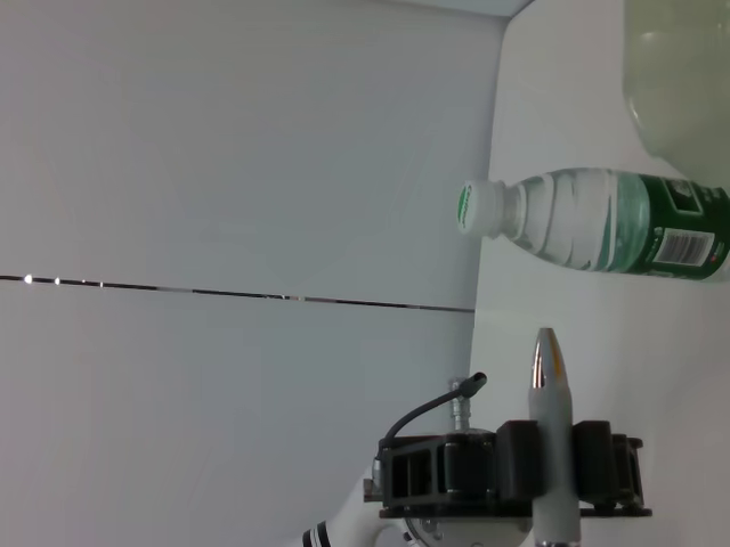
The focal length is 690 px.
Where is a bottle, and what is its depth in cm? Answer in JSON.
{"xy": [582, 219], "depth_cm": 38.0}
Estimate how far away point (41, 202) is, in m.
0.779
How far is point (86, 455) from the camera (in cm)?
81.3
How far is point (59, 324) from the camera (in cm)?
79.6
